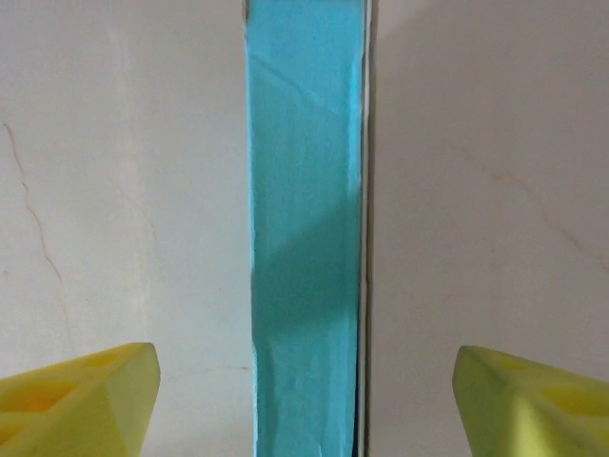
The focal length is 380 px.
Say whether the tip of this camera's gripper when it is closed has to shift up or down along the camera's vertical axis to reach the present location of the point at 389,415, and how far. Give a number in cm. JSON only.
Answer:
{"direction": "down", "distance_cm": 8.4}

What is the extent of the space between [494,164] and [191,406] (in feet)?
0.771

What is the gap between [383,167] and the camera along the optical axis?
8.54 inches

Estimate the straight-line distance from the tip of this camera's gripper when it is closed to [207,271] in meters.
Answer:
0.142

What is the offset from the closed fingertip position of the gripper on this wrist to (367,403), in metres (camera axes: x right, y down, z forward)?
(0.039, 0.075, 0.138)

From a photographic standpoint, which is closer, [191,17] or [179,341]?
[191,17]

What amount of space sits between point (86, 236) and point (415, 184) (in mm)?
197

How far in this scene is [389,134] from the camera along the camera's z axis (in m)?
0.215

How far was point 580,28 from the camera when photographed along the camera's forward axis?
0.209 m

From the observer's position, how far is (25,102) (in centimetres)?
21.3

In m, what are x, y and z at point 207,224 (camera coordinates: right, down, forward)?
(-0.056, -0.003, 0.220)

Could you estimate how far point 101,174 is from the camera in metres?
0.217

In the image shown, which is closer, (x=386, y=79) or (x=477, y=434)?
(x=477, y=434)

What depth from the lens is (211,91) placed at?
21.2 centimetres

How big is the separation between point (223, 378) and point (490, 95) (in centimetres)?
23.1

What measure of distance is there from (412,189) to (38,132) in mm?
220

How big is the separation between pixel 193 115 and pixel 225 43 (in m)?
0.044

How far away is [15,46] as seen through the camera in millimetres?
209

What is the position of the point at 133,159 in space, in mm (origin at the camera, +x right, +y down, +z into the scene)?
(-98, -40, 216)

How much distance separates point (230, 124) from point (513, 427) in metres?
0.192

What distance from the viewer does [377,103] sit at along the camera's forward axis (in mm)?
213

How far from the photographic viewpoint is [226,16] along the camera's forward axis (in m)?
0.208

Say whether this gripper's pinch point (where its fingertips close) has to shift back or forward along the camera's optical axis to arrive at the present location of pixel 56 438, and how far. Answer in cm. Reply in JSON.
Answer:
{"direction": "back", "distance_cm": 3.6}

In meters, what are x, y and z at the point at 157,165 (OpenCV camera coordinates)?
(-0.084, -0.037, 0.217)
